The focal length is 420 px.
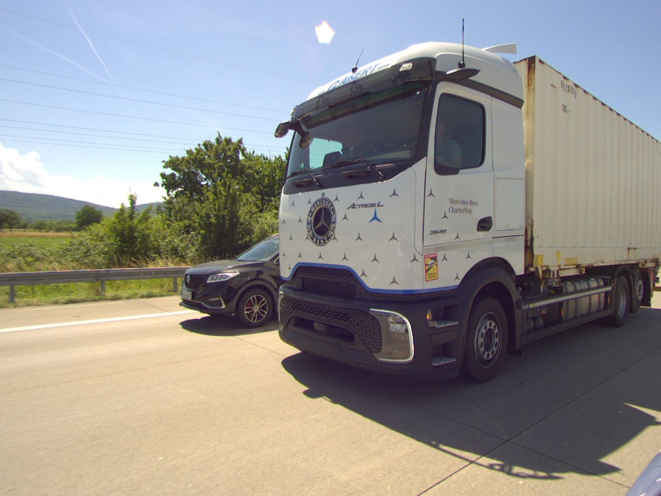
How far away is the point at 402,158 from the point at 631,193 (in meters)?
5.90

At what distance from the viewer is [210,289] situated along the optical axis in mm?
7783

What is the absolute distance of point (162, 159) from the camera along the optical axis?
30.4 meters

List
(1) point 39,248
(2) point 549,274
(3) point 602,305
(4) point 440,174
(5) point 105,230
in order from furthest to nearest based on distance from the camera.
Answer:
1. (5) point 105,230
2. (1) point 39,248
3. (3) point 602,305
4. (2) point 549,274
5. (4) point 440,174

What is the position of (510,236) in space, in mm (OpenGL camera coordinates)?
(2124, 134, -4874)

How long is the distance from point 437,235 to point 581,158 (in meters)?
3.57

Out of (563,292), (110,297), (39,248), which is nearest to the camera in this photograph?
(563,292)

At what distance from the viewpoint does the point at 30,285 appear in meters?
13.1

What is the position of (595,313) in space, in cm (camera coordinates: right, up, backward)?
(432, -102, -670)

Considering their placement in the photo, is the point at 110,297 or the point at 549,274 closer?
the point at 549,274

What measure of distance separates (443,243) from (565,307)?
3.28 meters

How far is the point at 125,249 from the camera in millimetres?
19436

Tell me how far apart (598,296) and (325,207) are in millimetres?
4859

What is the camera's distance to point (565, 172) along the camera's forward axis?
5773 millimetres

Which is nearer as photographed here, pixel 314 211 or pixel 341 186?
pixel 341 186

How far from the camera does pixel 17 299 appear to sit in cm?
1061

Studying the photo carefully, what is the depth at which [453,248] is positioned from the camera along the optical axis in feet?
13.6

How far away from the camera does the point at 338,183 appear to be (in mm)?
5172

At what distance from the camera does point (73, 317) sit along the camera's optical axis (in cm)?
831

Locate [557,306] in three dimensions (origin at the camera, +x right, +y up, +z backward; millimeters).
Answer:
(3448, -860, -6250)

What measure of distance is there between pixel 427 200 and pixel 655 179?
771cm

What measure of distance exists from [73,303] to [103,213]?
10111mm

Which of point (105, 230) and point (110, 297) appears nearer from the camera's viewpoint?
point (110, 297)
